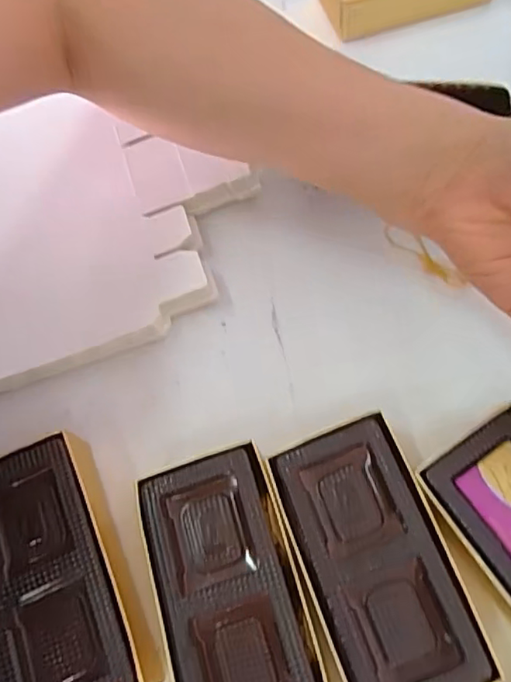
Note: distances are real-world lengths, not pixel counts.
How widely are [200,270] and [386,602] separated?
19.1cm

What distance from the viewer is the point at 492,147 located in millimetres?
215

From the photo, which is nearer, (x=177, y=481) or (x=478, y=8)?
(x=177, y=481)

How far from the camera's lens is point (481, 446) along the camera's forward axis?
0.807 ft

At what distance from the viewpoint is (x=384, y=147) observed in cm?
24.3

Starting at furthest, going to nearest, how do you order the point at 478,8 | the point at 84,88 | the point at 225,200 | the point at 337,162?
the point at 478,8
the point at 225,200
the point at 84,88
the point at 337,162

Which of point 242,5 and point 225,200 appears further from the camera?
point 225,200

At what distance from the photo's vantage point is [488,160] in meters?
0.21

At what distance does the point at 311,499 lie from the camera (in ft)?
0.82

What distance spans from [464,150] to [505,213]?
3.0 centimetres

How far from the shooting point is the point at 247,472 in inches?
10.07

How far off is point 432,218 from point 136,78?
147 millimetres

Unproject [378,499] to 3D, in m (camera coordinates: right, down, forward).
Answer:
(0.053, 0.068, 0.247)

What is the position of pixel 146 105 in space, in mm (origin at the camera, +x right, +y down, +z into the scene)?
(-51, -113, 285)

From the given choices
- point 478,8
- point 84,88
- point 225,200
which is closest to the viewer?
point 84,88

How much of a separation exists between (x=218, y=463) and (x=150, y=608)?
7.2cm

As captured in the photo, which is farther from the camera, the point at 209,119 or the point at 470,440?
the point at 209,119

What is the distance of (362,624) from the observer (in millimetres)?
230

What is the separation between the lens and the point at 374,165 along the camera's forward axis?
24.5 centimetres

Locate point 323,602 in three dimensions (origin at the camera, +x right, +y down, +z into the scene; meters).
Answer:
(0.028, 0.106, 0.236)

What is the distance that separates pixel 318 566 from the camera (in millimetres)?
242

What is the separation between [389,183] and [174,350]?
14.3cm

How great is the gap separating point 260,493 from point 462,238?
137 mm
